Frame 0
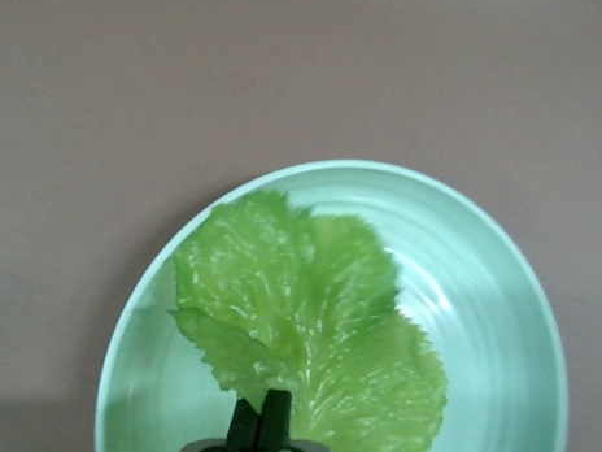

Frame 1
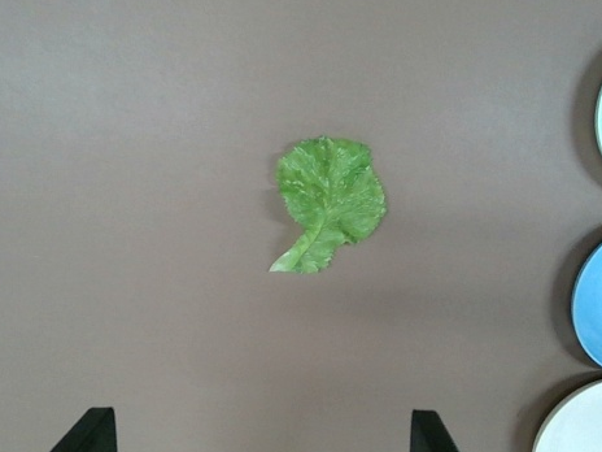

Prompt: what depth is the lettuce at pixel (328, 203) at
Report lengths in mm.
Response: 549 mm

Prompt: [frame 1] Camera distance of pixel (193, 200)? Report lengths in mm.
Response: 554 mm

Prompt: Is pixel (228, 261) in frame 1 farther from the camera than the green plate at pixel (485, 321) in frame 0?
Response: yes

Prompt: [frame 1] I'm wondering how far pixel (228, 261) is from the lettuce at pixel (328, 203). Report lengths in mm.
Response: 131 mm

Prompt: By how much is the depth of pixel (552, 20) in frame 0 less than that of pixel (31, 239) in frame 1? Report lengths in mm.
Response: 267 mm

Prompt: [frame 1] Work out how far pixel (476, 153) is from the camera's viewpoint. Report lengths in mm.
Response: 575 mm

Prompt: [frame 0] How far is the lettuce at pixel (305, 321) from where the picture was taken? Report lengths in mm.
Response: 171 mm

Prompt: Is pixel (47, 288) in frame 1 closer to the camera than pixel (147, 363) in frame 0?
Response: no

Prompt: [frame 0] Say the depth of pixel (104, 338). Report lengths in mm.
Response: 193 mm

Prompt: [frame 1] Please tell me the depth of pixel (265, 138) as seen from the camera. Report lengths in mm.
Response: 551 mm

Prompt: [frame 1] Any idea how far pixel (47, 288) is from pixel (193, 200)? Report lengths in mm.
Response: 193 mm

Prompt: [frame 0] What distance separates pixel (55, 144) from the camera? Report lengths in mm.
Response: 196 mm

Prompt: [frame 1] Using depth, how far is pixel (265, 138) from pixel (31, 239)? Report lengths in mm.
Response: 279 mm

